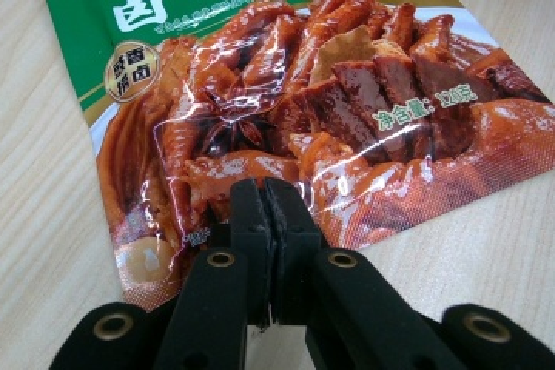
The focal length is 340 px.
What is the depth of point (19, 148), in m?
0.131
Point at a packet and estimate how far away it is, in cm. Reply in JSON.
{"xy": [361, 99], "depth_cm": 11.7}
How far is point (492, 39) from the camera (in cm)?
13.1
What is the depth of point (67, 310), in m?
0.108
